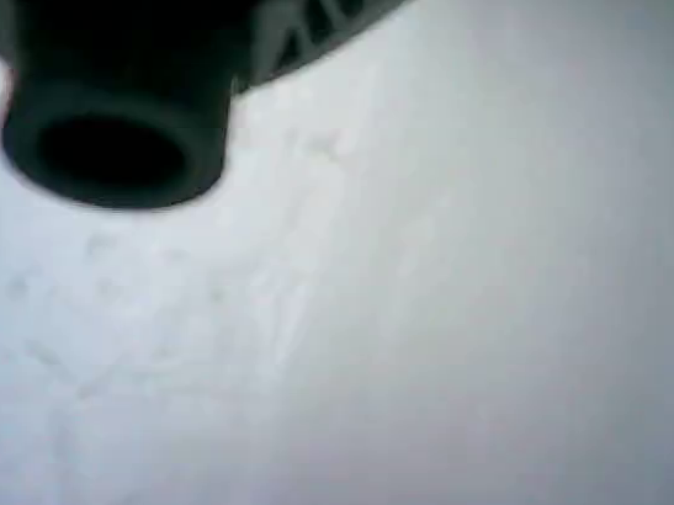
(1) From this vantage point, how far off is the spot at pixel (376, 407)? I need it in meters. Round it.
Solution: Maybe 0.23 meters.
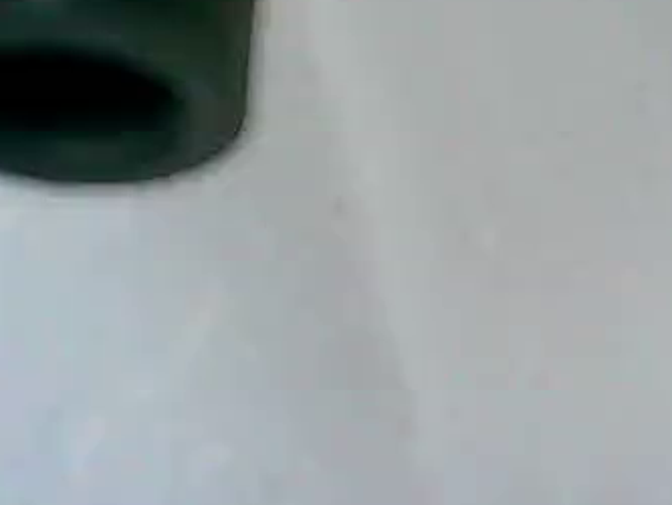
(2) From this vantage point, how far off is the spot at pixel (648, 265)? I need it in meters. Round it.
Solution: Maybe 0.20 meters.
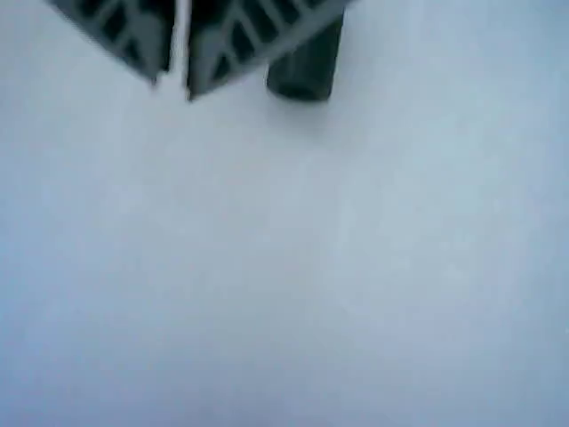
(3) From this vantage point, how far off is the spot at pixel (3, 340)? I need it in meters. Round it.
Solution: Maybe 0.27 meters.
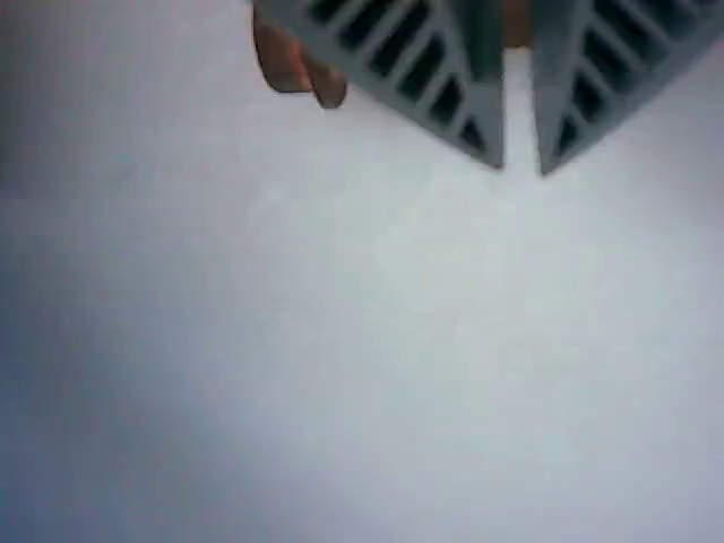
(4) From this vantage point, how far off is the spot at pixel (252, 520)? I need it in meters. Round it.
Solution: Maybe 0.15 meters.
